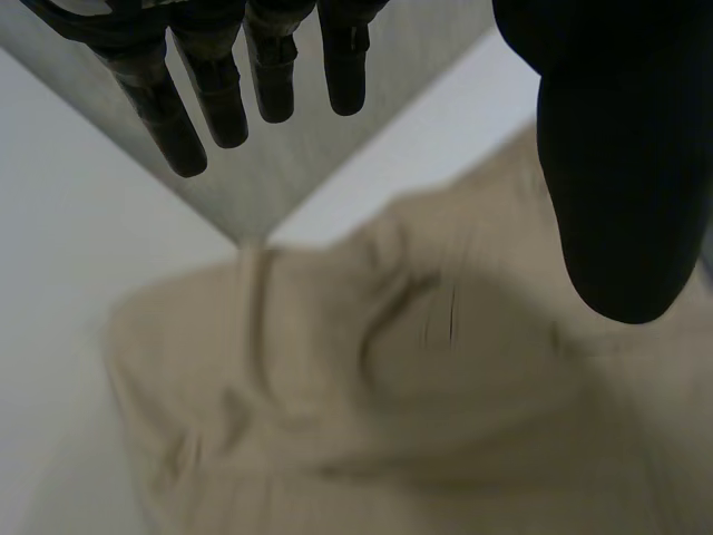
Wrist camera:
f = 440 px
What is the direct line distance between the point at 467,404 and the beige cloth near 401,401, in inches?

about 1.1 inches

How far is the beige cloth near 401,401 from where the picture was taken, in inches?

about 7.4 inches

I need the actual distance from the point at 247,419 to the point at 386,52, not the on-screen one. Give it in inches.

about 19.5 inches

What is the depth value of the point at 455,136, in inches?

about 17.2 inches

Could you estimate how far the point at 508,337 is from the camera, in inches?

about 7.2 inches

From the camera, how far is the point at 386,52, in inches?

about 22.0 inches

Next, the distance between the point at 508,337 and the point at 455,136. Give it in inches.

about 11.9 inches

